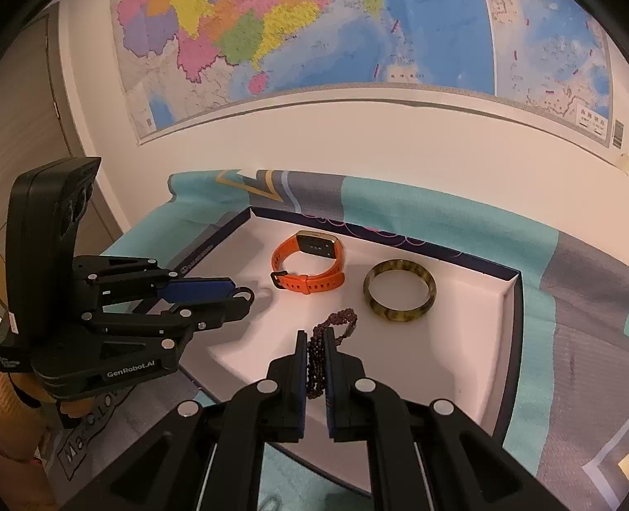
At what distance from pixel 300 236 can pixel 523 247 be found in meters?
0.23

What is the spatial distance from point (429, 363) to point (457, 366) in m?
0.02

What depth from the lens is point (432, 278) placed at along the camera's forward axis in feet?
0.64

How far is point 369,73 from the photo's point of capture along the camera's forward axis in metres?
0.21

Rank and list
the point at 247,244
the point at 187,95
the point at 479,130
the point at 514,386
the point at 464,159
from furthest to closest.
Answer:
the point at 187,95, the point at 247,244, the point at 464,159, the point at 479,130, the point at 514,386

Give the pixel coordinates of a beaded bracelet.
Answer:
(319, 362)

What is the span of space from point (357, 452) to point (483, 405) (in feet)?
0.29

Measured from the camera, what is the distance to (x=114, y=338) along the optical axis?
92 millimetres

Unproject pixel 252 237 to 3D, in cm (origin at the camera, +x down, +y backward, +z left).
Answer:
(-2.2, -29.6, 7.3)

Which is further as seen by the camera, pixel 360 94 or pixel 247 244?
pixel 247 244

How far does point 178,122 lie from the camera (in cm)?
40.3

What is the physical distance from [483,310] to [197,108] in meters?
0.49

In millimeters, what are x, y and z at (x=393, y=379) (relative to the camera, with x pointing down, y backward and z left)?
(81, -147, -53)

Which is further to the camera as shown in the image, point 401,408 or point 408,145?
point 408,145

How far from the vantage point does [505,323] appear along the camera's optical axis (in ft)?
0.50

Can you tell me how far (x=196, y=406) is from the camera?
0.06 metres

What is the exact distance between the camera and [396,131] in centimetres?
23.3

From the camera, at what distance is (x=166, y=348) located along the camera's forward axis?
0.335ft
